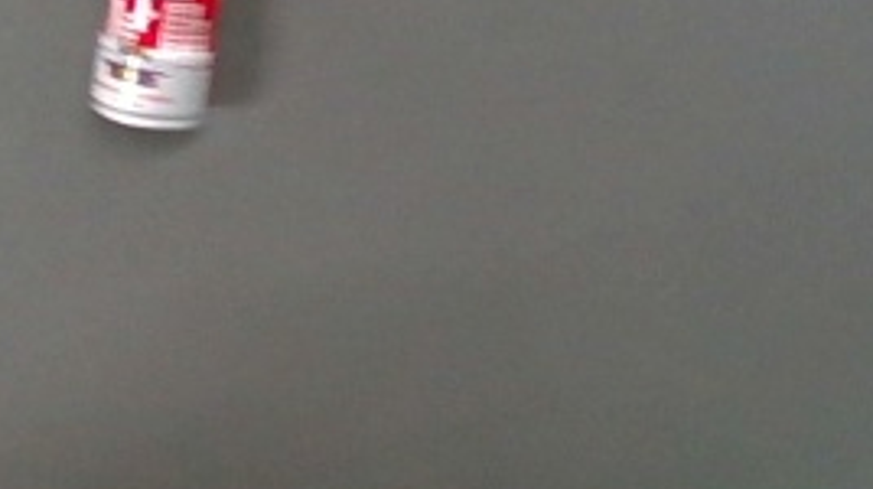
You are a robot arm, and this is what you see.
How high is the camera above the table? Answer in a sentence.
The camera is at 23.2 in.
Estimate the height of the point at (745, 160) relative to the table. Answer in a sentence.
It's 0.0 in up.
